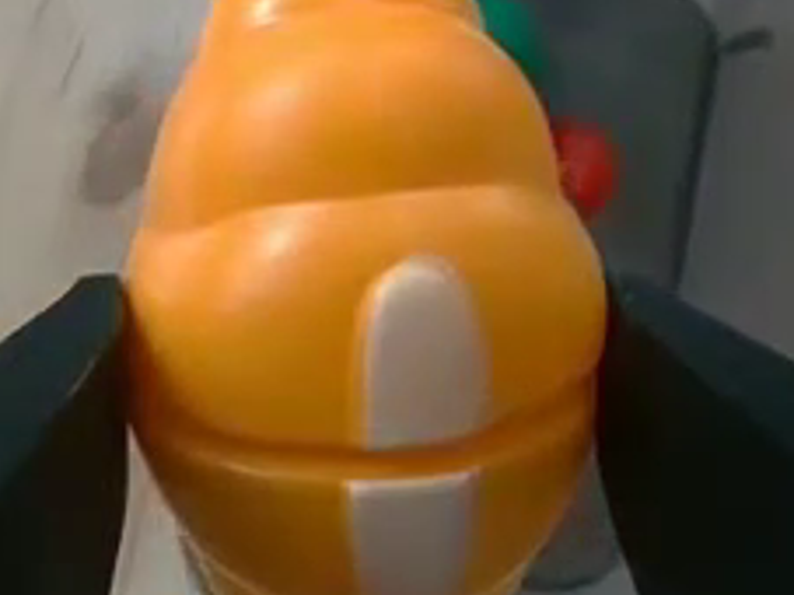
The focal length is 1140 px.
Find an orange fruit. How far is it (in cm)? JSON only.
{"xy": [369, 341], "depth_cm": 8.7}
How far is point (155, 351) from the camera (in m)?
0.094
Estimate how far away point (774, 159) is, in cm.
32.9
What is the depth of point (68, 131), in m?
0.310
